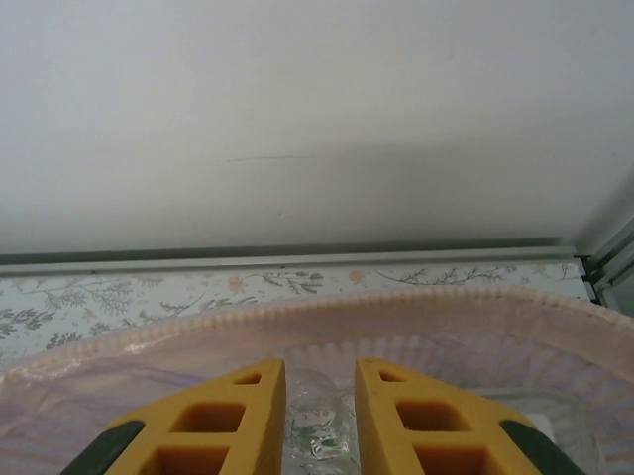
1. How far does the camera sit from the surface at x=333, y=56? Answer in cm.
The depth is 28.1 centimetres.
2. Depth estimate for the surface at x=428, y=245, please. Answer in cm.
49.7 centimetres, roughly.
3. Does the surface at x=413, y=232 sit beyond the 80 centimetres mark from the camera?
No
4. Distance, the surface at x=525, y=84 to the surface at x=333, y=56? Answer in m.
That's roughly 0.154 metres.
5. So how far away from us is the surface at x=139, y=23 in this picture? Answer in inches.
10.2 inches, roughly.
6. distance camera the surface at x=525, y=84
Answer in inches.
About 12.0 inches.
